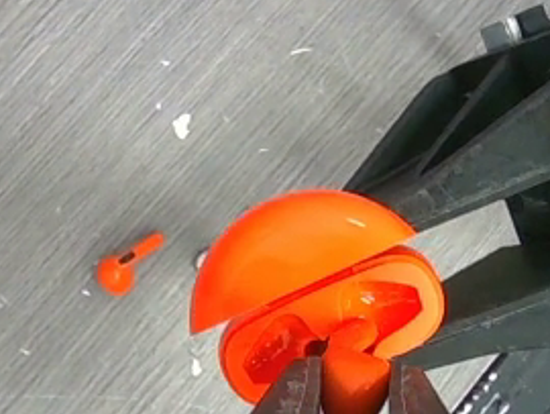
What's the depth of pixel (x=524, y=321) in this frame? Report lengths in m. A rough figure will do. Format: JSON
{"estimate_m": 0.16}
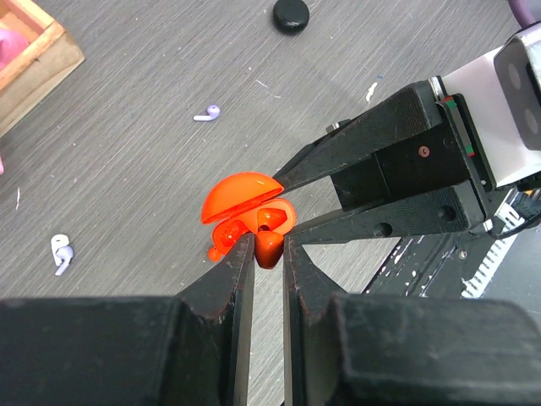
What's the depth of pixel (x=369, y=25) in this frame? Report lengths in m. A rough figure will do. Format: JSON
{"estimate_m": 0.47}
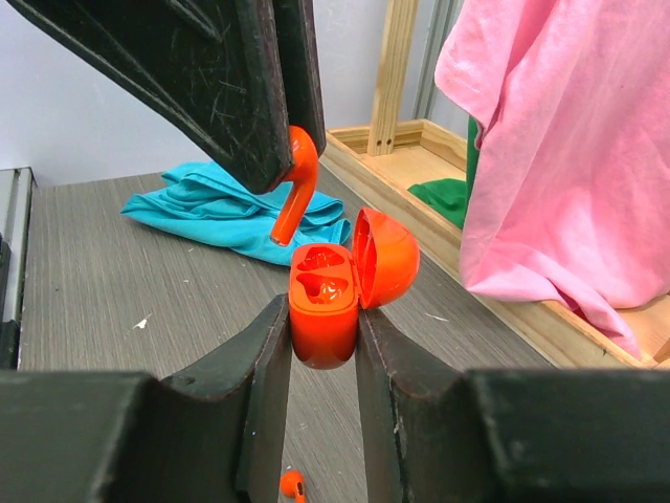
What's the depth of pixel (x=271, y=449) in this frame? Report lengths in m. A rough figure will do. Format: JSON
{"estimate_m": 0.09}
